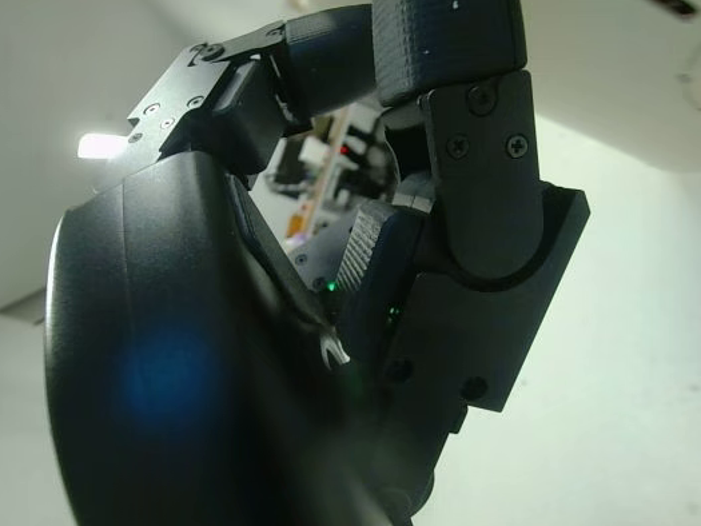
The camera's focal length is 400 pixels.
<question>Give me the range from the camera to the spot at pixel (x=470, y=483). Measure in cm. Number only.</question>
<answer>24.6</answer>
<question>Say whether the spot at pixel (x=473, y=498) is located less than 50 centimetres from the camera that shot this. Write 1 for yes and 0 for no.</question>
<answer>1</answer>
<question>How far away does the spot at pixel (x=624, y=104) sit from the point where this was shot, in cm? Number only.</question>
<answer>12.2</answer>
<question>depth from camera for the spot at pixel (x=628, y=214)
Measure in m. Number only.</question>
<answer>0.188</answer>
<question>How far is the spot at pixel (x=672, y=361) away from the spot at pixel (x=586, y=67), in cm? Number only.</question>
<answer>11.2</answer>
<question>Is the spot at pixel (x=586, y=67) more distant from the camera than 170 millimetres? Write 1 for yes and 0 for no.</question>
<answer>0</answer>
